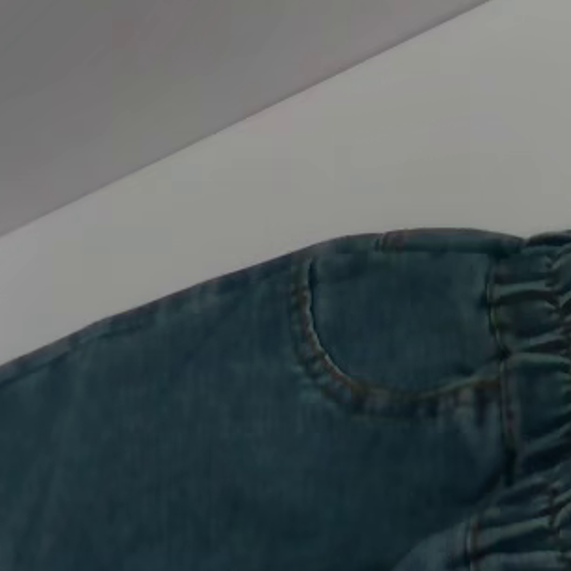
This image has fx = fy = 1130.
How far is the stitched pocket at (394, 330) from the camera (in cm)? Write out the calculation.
Actual size ≈ 5.9 cm
Endpoints: (394, 252), (394, 415)
Size in the image = 415 − 252 = 163 px
Depth = focal length × actual size ÷ size in the image = 1130 × 5.9 ÷ 163 = 40.9 cm
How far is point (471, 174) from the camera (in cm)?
43.1
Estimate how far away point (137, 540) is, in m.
0.398
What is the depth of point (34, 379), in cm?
47.3
